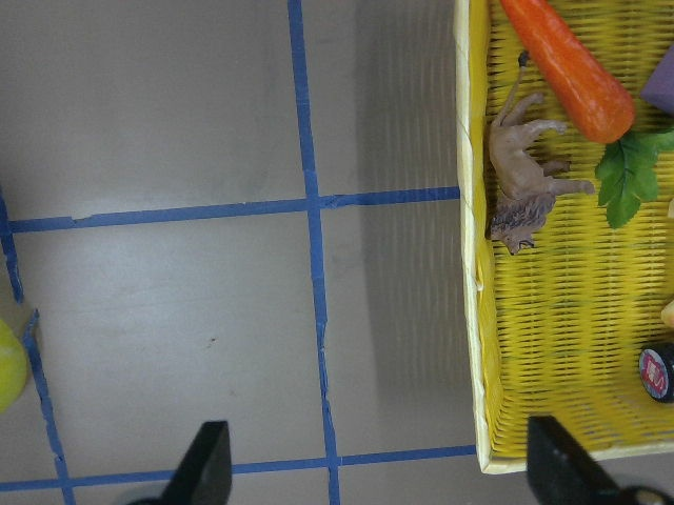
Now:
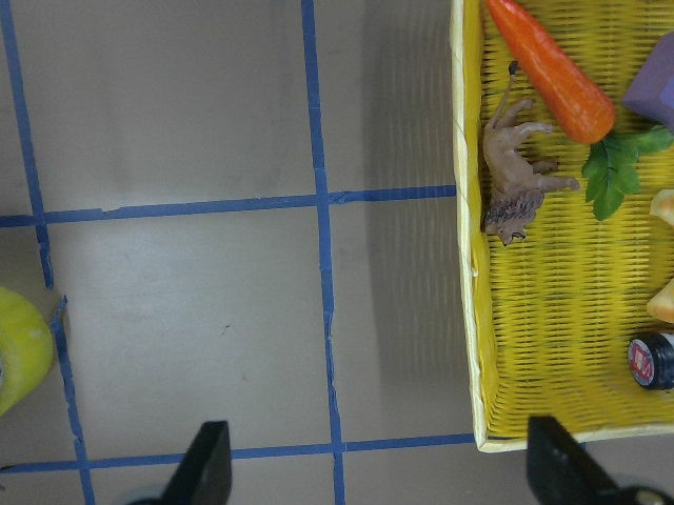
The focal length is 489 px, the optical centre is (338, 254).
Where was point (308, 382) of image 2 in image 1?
[300, 396]
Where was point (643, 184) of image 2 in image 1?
[662, 184]
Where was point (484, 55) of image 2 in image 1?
[491, 43]
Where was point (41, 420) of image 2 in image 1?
[18, 438]
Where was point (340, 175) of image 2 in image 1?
[332, 177]
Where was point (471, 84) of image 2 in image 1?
[476, 77]
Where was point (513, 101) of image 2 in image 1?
[522, 95]
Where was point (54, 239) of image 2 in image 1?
[22, 249]
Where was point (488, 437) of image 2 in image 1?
[492, 457]
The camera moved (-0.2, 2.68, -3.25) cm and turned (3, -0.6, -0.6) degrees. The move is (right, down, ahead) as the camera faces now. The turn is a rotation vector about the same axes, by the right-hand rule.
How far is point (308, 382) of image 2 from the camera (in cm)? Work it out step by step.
In image 1: (300, 396)
Lens distortion: small
Corrected for the turn = (300, 396) rotated by (-3, 0.6, 0.6) degrees = (303, 424)
Disparity in y = 424 - 382 = 42 px
Pixels from centre = 424 - 254 = 170 px
Depth = (focal length * move down - pixels from centre * move ahead) / disparity = (489 * 2.68 - 170 * (-3.25)) / 42 = (1310.52 - (-552.5)) / 42 = 1863.02 / 42 = 44.4 cm
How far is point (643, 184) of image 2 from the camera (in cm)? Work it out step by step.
In image 1: (662, 184)
Lens distortion: small
Corrected for the turn = (662, 184) rotated by (-3, 0.6, 0.6) degrees = (668, 213)
Disparity in y = 213 - 184 = 29 px
Pixels from centre = 213 - 254 = -41 px
Depth = (focal length * move down - pixels from centre * move ahead) / disparity = (489 * 2.68 - (-41) * (-3.25)) / 29 = (1310.52 - 133.25) / 29 = 1177.27 / 29 = 40.6 cm
